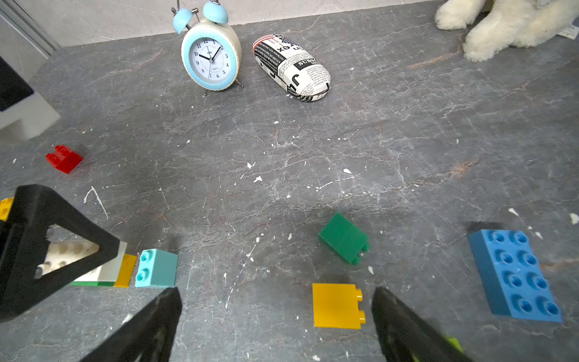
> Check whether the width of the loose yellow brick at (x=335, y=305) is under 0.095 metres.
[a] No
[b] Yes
[b] Yes
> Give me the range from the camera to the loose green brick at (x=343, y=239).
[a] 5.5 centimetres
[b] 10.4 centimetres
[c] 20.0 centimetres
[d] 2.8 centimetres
[c] 20.0 centimetres
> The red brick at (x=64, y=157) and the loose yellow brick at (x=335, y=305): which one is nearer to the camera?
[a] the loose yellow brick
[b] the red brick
[a] the loose yellow brick
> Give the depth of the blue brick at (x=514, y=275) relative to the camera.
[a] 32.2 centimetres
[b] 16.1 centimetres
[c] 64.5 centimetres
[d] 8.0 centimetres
[b] 16.1 centimetres
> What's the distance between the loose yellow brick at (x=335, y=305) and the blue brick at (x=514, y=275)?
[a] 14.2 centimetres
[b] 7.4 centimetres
[a] 14.2 centimetres
